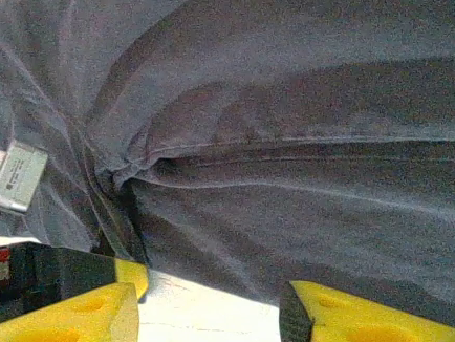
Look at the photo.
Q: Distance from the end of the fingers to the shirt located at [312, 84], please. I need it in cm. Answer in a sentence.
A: The gap is 13.0cm.
